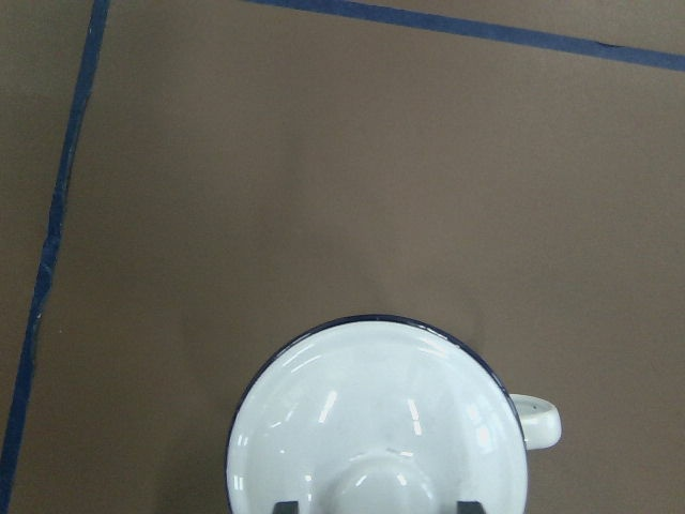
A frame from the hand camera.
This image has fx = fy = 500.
Prompt: What depth does the camera see pixel (363, 261) at?
Response: The distance from the camera to pixel (363, 261) comes out to 29cm.

Prompt: What depth does the camera see pixel (213, 378) at?
Response: The distance from the camera to pixel (213, 378) comes out to 28cm.

Prompt: What depth does the camera see pixel (168, 152) at?
Response: The distance from the camera to pixel (168, 152) comes out to 29cm.

